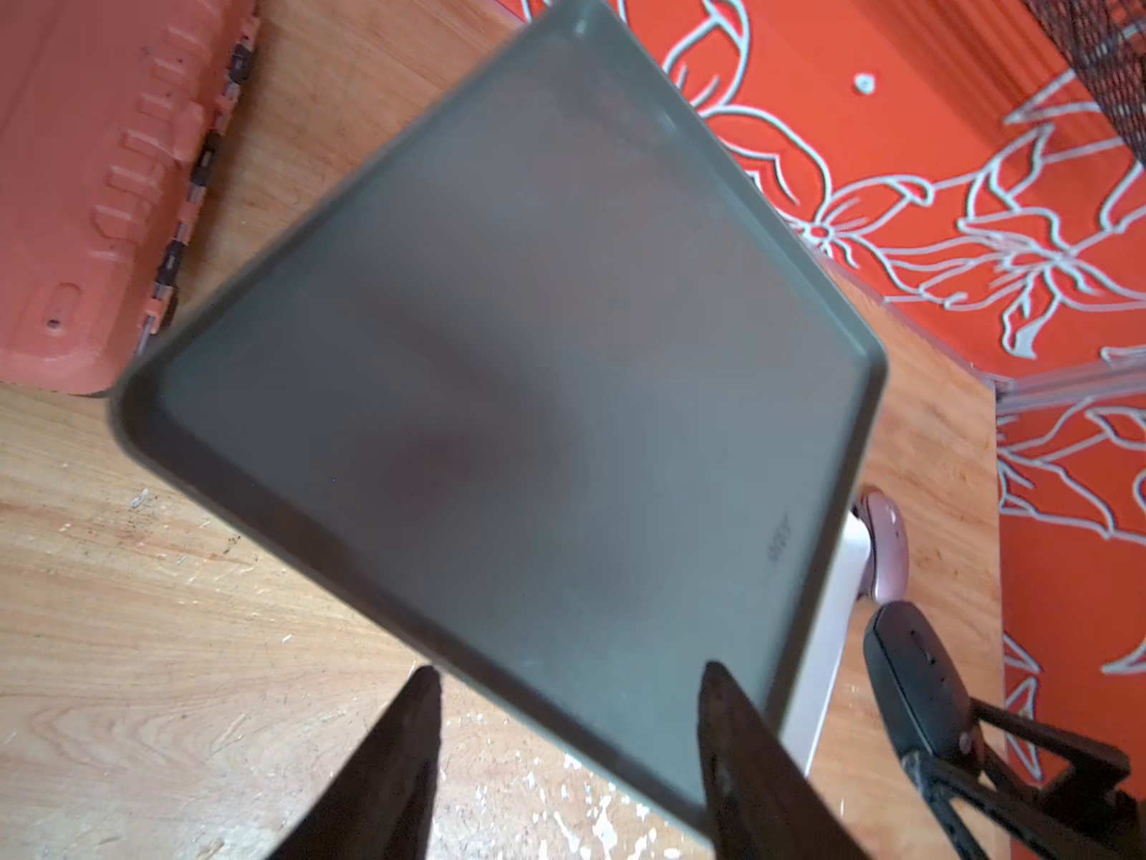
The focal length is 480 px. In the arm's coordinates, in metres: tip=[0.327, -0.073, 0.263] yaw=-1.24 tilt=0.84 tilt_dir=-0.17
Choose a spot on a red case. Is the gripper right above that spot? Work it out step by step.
Red case: at (53, 112)
Going straight down, the gripper lands at: (500, 653)
Offset right in the picture ≈ -0.173 m
Offset up in the picture ≈ 0.210 m
Picture right, in the arm's axes = (cos(yaw), sin(yaw)) = (cos(-1.24), sin(-1.24)) = (0.325, -0.946)
Picture up, in the arm's axes = (-sin(yaw), cos(yaw)) = (0.946, 0.325)
Move = offset right · picture right + offset up · picture up = -0.173 · (0.325, -0.946) + 0.210 · (0.946, 0.325) = (0.142, 0.232) m
Goal = tip + move = (0.327, -0.073) + (0.142, 0.232) = (0.469, 0.159) m
Distance to move = √(0.142² + 0.232²) = 0.272 m
Lined up (within 0.02 m)? 0.272 ≥ 0.02, so no
